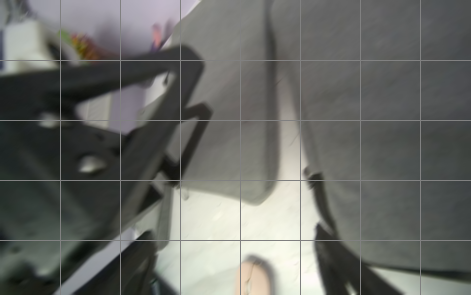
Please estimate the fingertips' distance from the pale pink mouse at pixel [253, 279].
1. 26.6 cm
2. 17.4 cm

2

